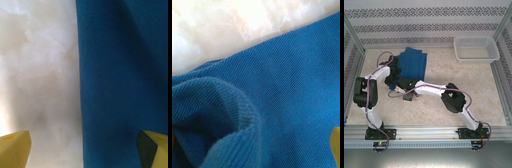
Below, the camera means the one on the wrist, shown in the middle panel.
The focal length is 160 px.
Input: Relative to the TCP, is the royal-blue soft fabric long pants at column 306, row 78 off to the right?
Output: Yes.
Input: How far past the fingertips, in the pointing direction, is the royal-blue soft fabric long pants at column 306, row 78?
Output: 46 mm.
